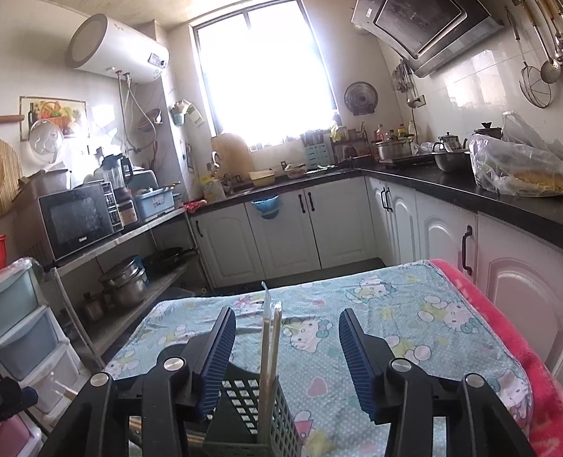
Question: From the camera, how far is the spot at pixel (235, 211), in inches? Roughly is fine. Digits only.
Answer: 70

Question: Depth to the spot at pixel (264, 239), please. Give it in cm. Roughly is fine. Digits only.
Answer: 181

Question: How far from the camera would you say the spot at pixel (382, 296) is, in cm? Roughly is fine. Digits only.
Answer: 49

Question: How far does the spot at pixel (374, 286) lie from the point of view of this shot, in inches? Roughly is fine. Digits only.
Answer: 21

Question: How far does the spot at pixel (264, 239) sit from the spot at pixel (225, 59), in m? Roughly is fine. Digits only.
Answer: 1.83

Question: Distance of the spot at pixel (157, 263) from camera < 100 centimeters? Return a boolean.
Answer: false

